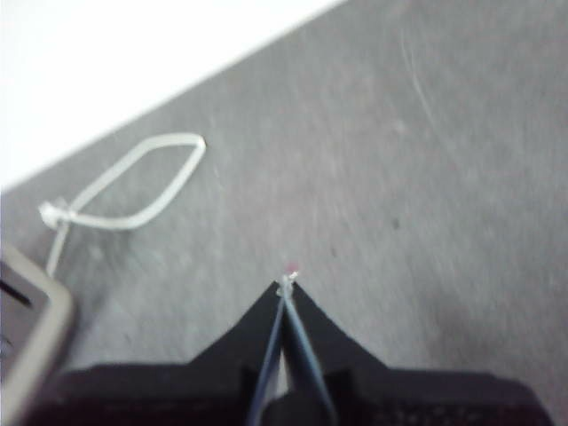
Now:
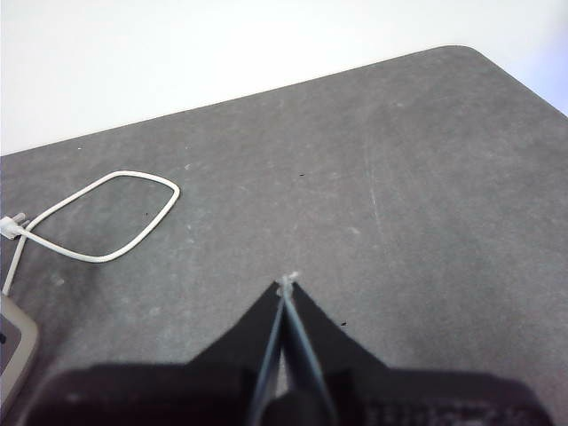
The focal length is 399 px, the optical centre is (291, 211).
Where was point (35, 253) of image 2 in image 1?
[74, 233]
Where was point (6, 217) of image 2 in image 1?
[48, 205]
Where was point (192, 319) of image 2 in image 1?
[222, 259]
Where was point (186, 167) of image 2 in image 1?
[211, 121]
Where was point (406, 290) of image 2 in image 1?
[475, 172]
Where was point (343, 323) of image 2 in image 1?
[396, 226]
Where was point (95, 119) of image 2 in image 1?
[125, 103]
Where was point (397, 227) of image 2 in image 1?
[452, 109]
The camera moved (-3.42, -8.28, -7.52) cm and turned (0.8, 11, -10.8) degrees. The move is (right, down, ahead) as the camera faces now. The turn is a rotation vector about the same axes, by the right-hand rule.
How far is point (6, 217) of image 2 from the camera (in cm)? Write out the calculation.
Match in image 1: (48, 205)
Lens distortion: small
With the camera's turn undone = (48, 205) rotated by (-0.8, -11, 10.8) degrees = (-66, 150)
Shift in x = -66 - 6 = -72 px
Pixels from centre = -66 - 291 = -357 px
Depth = (focal length * move right - pixels from centre * move ahead) / shift = (399 * (-3.42) - (-357) * (-7.52)) / (-72) = (-1364.58 - 2684.64) / (-72) = -4049.22 / (-72) = 56.2 cm
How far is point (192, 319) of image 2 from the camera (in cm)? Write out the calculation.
Match in image 1: (222, 259)
Lens distortion: small
With the camera's turn undone = (222, 259) rotated by (-0.8, -11, 10.8) degrees = (131, 245)
Shift in y = 245 - 319 = -74 px
Pixels from centre = 245 - 211 = 34 px
Depth = (focal length * move down - pixels from centre * move ahead) / shift = (399 * (-8.28) - 34 * (-7.52)) / (-74) = (-3303.72 - (-255.68)) / (-74) = -3048.04 / (-74) = 41.2 cm
